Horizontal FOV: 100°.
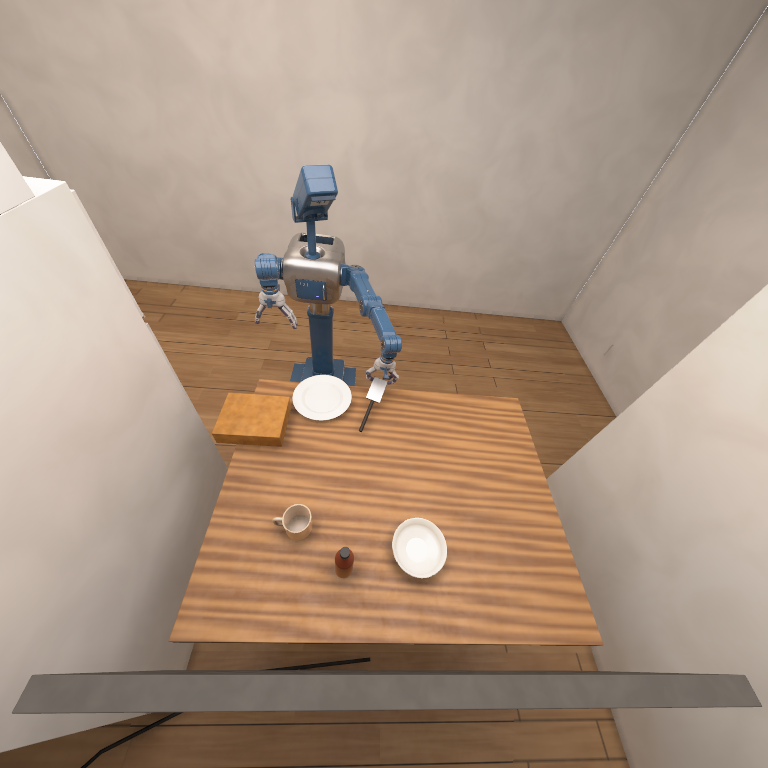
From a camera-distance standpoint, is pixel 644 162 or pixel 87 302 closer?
pixel 87 302

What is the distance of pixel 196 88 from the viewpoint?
2350mm

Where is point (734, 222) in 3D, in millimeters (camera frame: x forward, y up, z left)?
(2146, 1078, -2339)

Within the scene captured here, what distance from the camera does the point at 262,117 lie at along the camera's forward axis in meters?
2.47

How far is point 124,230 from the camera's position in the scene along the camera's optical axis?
10.242ft

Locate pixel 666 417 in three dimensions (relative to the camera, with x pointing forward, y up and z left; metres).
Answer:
(1.475, -0.154, -1.296)

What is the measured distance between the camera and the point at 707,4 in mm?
2047

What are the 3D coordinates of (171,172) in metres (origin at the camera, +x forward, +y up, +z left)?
(2.752, 1.810, 1.819)

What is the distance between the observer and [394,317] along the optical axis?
361.1 cm

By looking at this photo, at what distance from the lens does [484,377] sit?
3143mm

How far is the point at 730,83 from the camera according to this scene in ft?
7.33

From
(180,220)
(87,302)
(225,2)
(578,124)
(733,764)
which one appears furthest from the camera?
(180,220)

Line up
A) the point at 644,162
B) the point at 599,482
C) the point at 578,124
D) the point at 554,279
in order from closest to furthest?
the point at 599,482, the point at 578,124, the point at 644,162, the point at 554,279

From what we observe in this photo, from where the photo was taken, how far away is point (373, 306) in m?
1.39

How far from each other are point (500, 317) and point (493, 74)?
2183mm

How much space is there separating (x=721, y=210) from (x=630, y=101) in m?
1.05

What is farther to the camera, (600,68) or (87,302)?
(600,68)

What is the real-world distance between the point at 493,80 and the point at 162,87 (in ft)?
7.89

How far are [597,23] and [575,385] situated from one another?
267.2cm

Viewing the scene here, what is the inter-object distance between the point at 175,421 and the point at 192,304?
8.377 ft

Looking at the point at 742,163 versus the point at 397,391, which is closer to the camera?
the point at 397,391

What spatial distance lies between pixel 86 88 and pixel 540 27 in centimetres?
322.2

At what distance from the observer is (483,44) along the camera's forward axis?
2.18 meters
